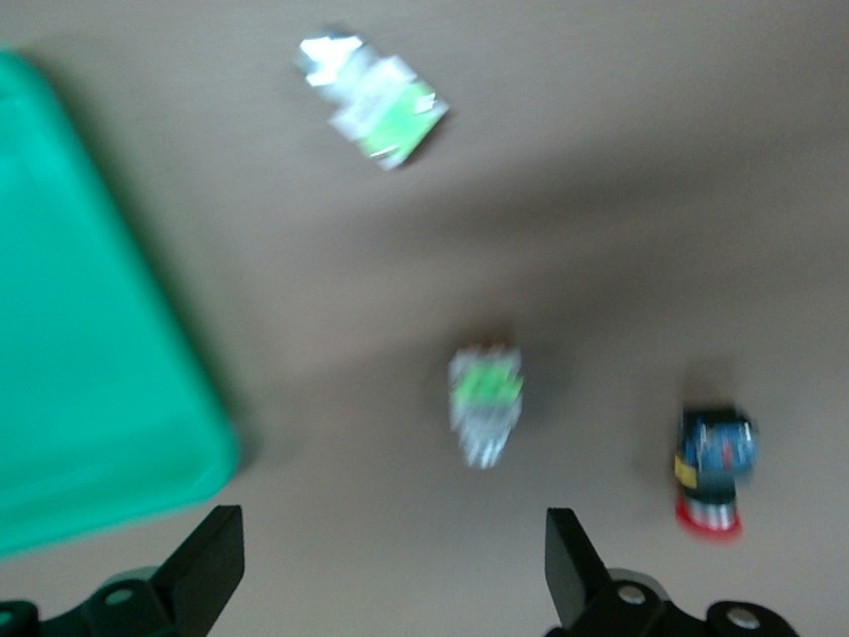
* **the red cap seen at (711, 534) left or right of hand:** right
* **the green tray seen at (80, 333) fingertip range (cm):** 25.6
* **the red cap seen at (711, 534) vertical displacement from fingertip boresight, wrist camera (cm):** 8.9 down
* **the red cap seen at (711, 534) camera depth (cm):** 33.2
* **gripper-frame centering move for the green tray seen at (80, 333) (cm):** 20.2 left, then 4.3 up
